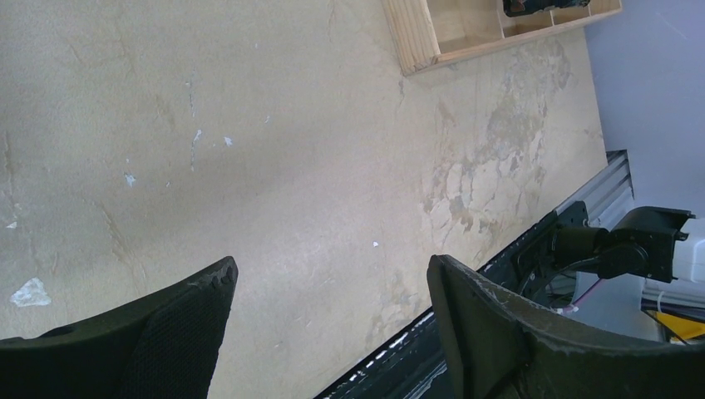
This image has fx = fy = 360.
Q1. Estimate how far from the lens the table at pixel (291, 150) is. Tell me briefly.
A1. I'd estimate 0.300 m.

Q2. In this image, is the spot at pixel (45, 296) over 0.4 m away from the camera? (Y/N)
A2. N

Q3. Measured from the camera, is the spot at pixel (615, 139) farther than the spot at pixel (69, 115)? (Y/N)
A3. Y

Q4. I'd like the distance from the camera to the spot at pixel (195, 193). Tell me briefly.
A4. Its depth is about 0.259 m.

